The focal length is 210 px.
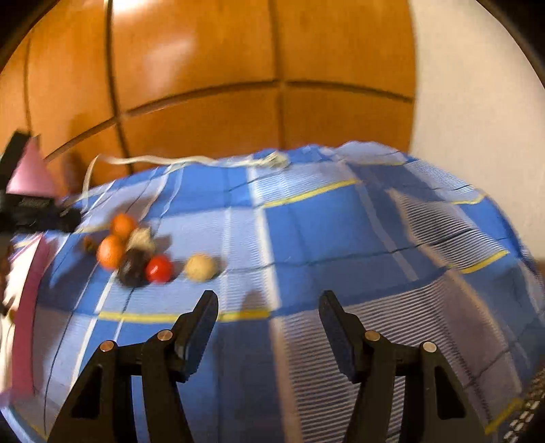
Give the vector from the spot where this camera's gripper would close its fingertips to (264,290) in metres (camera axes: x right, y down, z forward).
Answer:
(-0.004, 0.007, 0.039)

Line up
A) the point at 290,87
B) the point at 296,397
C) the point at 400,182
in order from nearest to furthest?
the point at 296,397, the point at 400,182, the point at 290,87

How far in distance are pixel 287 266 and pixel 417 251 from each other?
0.479 ft

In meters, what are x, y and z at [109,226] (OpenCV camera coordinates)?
(-0.248, -0.018, 0.261)

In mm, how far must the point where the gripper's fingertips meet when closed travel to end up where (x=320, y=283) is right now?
60

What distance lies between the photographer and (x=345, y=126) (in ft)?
1.430

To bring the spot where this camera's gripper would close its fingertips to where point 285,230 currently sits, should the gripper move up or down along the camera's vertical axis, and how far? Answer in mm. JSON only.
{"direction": "up", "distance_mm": 45}

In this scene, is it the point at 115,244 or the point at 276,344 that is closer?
the point at 276,344

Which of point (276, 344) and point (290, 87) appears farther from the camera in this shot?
point (290, 87)

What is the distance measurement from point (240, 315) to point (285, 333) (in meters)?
0.037

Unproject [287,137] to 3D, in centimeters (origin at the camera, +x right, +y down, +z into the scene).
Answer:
(4.6, -23.1, 44.4)

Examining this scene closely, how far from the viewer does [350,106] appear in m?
0.402

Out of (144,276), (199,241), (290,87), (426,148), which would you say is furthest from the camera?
(426,148)

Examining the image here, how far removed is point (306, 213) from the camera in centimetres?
25.1

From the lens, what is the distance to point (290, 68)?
1.116ft

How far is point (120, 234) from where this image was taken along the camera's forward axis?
202 mm

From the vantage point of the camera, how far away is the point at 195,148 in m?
0.431

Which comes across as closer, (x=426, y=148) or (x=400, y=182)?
(x=400, y=182)

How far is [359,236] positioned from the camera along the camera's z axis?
21.5 cm

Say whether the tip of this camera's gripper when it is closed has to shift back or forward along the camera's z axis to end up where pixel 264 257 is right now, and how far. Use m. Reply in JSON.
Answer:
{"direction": "forward", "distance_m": 0.070}

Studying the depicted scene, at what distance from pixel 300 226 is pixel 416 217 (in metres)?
0.147

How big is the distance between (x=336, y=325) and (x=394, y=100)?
23.33 inches

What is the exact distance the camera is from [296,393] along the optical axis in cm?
10.2

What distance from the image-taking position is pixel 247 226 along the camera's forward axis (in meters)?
0.238

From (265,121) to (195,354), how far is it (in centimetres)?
45.9

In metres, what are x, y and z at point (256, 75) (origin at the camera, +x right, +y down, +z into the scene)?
(-0.024, -0.342, 0.346)

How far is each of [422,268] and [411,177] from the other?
261mm
